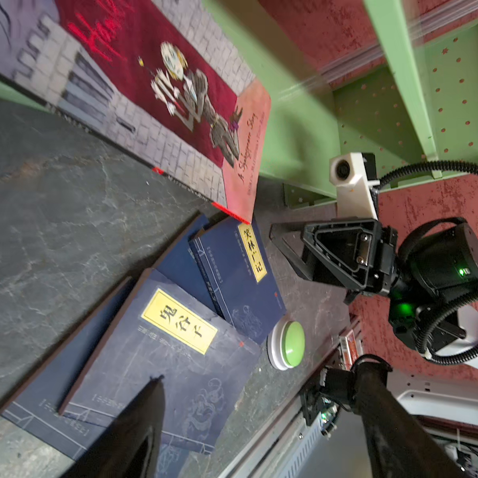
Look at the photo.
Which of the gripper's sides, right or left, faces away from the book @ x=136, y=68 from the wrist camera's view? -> right
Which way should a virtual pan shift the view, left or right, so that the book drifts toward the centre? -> left
